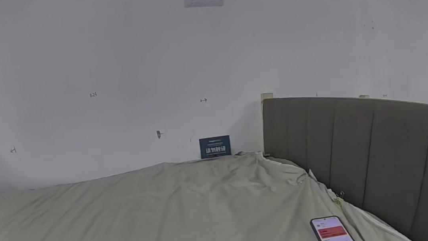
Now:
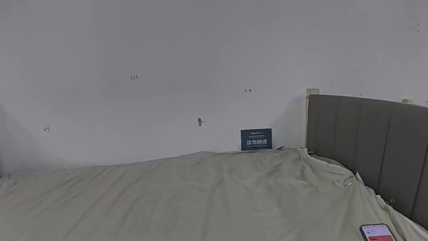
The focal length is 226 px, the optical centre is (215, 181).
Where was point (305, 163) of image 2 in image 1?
[260, 166]
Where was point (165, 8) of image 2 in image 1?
[121, 25]
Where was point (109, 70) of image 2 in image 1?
[69, 88]
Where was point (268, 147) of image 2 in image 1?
[227, 153]
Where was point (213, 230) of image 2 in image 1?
[167, 235]
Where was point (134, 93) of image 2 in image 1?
[94, 110]
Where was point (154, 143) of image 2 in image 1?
[116, 158]
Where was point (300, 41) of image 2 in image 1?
[252, 48]
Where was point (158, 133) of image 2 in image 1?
[119, 148]
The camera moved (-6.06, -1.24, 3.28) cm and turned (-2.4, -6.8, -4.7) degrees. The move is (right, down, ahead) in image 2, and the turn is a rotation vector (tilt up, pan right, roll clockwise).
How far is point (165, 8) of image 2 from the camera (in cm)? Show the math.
Same point in image 1: (121, 25)
Lens distortion: too large to triangulate
Estimated depth: about 95.6 cm
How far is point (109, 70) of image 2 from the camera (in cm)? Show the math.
Same point in image 1: (69, 88)
Lens distortion: too large to triangulate
Estimated depth: about 106.2 cm
